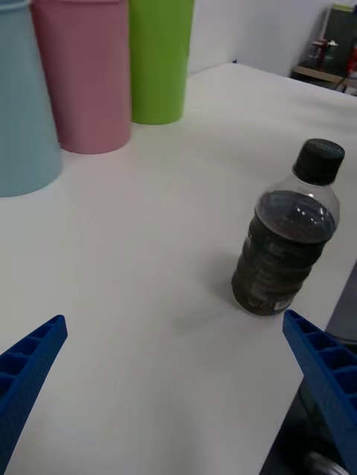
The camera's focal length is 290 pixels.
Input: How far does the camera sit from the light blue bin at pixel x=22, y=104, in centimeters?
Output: 36.2
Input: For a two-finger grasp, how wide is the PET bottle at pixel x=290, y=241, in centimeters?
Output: 6.5
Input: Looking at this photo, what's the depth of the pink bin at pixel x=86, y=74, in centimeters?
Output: 42.9
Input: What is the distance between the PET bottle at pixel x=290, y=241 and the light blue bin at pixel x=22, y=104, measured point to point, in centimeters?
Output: 35.5
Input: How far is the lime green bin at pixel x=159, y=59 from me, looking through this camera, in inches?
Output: 21.1
